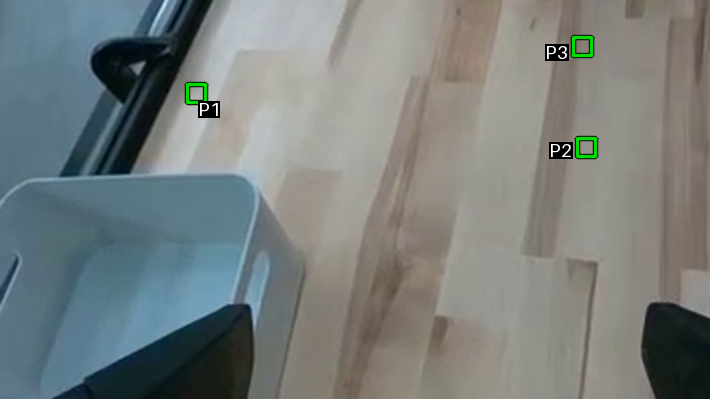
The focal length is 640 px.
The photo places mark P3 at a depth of 42.9 cm.
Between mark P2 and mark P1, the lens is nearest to mark P2.
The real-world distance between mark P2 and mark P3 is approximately 8.2 cm.
